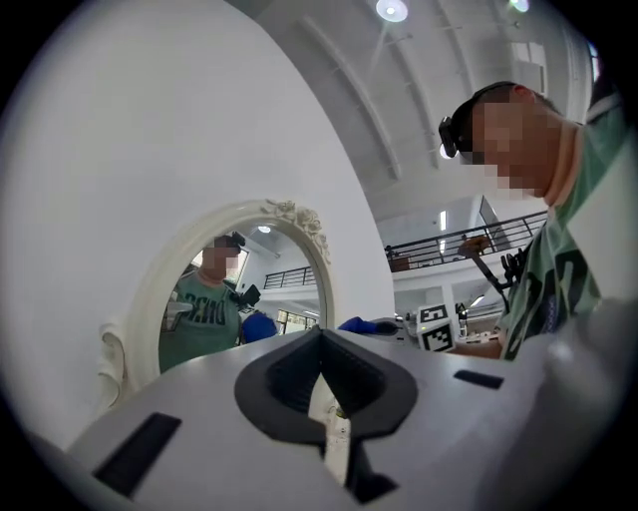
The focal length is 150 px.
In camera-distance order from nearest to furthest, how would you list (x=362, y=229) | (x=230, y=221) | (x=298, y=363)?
(x=298, y=363) < (x=230, y=221) < (x=362, y=229)

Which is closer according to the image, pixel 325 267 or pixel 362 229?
pixel 325 267

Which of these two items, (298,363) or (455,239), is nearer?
(298,363)

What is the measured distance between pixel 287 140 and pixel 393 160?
488.1cm

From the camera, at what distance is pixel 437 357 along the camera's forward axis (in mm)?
55

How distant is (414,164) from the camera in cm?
387.1

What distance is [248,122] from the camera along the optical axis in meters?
0.388

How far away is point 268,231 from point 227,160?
0.221m

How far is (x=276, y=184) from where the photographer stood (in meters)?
0.452

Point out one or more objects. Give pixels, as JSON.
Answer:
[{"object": "mirror", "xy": [209, 299]}]

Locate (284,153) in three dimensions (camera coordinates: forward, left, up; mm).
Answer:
(519, 138, 401)

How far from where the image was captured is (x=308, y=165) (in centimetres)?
66.1

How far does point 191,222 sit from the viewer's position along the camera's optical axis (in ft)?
0.780

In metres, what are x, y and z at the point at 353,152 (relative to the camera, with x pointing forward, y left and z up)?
(4.011, -1.028, 3.136)

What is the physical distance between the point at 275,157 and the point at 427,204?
5.465 meters

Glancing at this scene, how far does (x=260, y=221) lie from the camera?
0.350 metres

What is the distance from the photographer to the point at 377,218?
5138 mm

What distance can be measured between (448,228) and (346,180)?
5.249 metres
